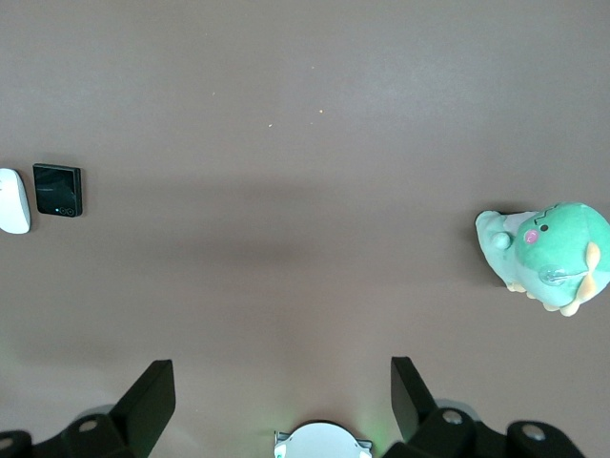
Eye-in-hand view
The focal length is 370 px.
- the phone width (real): 7.8 centimeters
- Euclidean distance the phone at pixel (57, 189) to the mouse at pixel (11, 200): 8.3 centimeters
